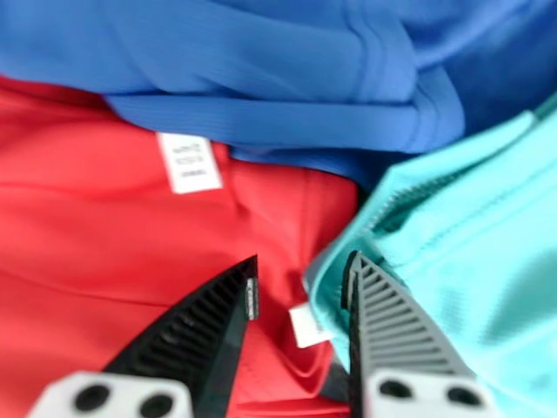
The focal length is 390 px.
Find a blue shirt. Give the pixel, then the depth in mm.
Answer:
(261,70), 97 mm

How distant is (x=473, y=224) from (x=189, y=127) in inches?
3.35

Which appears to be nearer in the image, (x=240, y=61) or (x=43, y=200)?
(x=240, y=61)

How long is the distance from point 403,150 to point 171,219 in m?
0.073

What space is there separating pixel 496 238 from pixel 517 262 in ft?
0.035

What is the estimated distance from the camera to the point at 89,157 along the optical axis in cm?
11.3

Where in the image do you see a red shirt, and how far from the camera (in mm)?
(113, 260), 124 mm

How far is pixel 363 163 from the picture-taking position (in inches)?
4.94

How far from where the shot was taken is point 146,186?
121 millimetres

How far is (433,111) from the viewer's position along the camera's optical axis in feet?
0.360

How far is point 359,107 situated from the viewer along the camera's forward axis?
0.105 meters

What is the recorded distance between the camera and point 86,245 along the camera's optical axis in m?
0.122

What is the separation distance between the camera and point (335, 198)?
125 mm

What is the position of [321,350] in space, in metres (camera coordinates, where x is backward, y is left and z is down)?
(-0.139, -0.015, 0.050)

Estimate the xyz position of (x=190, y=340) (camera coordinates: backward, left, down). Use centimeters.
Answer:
(-9.1, 2.0, 3.0)

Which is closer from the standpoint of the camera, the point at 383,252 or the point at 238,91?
the point at 238,91

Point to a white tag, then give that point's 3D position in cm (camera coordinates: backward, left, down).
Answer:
(190, 163), at (-10.8, 2.4, -1.3)

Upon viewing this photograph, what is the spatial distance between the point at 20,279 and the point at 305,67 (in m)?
0.106

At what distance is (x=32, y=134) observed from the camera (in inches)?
4.44
